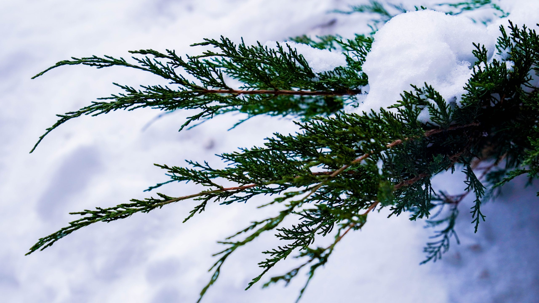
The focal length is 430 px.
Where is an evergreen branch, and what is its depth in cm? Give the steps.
Location: (121, 213)
Endpoints: (26, 253), (255, 185)
Span in pixels = √((255 - 26)² + (253 - 185)²) = 239 px
Actual span ≈ 13.4 cm
Distance = focal length × actual span / span in pixels = 430 × 13.4 / 239 = 24.1 cm
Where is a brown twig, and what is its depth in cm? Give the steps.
Location: (284, 91)
Endpoints: (202, 91), (360, 92)
Span in pixels = √((360 - 202)² + (92 - 91)²) = 158 px
Actual span ≈ 10.8 cm
Distance = focal length × actual span / span in pixels = 430 × 10.8 / 158 = 29.4 cm
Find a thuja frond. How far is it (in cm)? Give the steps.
Location: (214, 90)
Endpoints: (33, 77), (365, 77)
Span in pixels = 365 - 33 = 332 px
Actual span ≈ 21.7 cm
Distance = focal length × actual span / span in pixels = 430 × 21.7 / 332 = 28.1 cm
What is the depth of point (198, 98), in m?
0.276
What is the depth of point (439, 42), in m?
0.267
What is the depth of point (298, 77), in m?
0.290
